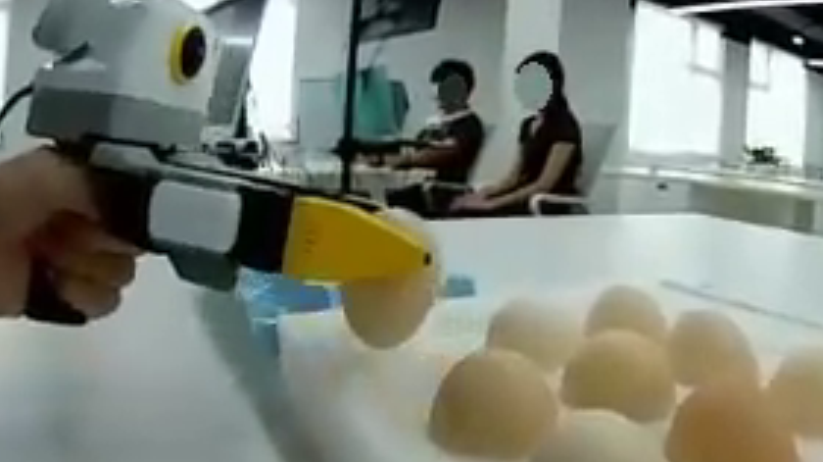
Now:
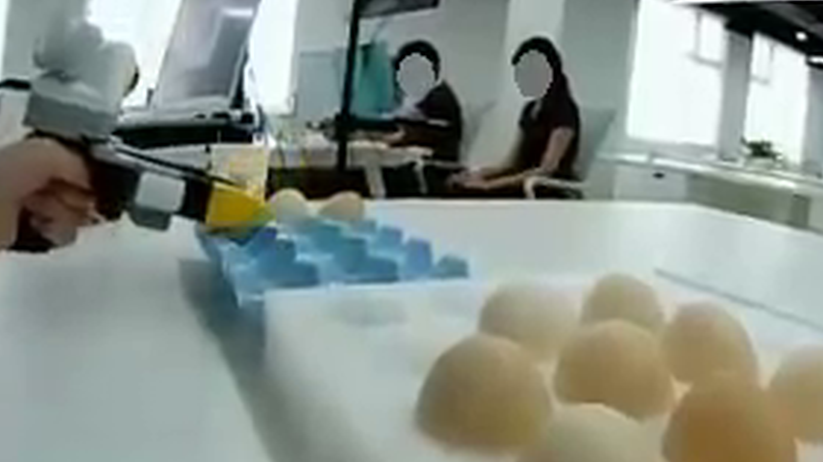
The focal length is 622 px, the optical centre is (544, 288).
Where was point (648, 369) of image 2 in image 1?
[651, 375]
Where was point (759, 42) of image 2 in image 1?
[756, 48]
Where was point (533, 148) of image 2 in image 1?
[534, 164]
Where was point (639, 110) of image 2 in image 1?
[640, 122]
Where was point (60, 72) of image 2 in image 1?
moved
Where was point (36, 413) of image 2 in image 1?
[57, 439]
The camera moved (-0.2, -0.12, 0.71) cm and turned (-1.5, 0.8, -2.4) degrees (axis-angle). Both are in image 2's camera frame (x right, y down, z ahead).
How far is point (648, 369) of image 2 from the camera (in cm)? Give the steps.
Same point in image 1: (651, 375)
Lens distortion: small
Without the rotation = (651, 375) rotated by (1.5, -0.8, 2.4) degrees = (638, 362)
Shift in x = 638 - 648 = -10 px
Pixels from centre = 638 - 544 = 94 px
Depth = (focal length * move right - pixels from centre * move ahead) / shift = (622 * (-0.2) - 94 * 0.71) / (-10) = (-124.4 - 66.74) / (-10) = -191.14 / (-10) = 19.1 cm
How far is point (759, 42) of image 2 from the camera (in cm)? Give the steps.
Same point in image 1: (756, 48)
Lens distortion: too large to triangulate
Estimated depth ≈ 574.0 cm
